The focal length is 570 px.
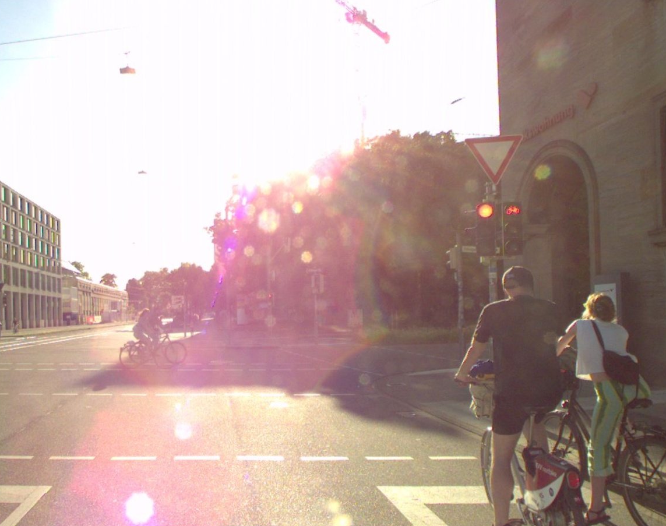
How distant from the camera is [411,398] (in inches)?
430

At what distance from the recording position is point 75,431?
6919mm

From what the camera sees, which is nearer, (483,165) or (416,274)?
(483,165)

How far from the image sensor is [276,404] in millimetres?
9799

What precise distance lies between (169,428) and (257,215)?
141 ft

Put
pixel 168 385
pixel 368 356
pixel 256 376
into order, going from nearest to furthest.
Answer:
pixel 168 385 → pixel 256 376 → pixel 368 356

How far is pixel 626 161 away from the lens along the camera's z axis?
11.7 meters

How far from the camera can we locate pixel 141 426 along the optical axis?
742cm

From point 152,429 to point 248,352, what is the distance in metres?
14.9

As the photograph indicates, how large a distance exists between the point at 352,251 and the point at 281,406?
3322 centimetres

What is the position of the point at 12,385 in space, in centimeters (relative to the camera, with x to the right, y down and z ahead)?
(-720, 268, 1132)

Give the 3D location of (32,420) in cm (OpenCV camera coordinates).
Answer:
(-448, 231, 752)

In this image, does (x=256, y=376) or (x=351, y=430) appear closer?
(x=351, y=430)

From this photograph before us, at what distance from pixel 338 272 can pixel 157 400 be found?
3545cm

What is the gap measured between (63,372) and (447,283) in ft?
110

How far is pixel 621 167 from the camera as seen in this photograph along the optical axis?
11850 mm

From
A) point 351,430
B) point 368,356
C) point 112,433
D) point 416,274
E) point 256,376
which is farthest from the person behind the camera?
point 416,274

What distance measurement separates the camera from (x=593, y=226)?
1247 cm

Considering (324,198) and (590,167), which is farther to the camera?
(324,198)

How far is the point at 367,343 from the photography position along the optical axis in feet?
82.7

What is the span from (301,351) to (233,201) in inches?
1226

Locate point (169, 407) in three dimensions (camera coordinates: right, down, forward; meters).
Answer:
(-2.78, 2.40, 9.04)

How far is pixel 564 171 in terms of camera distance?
48.3 feet
